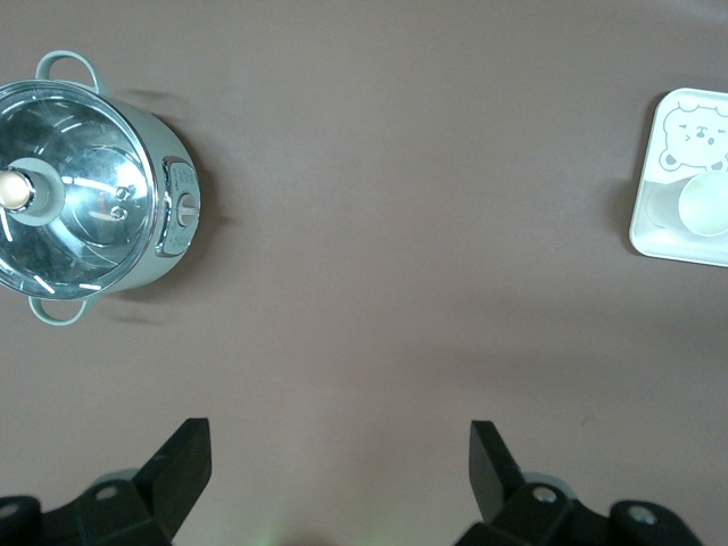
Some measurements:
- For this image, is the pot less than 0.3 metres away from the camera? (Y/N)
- N
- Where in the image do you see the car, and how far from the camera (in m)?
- The camera can't see the car from here.
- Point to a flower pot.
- I can't find the flower pot in this picture.
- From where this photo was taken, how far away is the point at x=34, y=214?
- The distance from the camera to the point at x=34, y=214 is 0.446 metres.
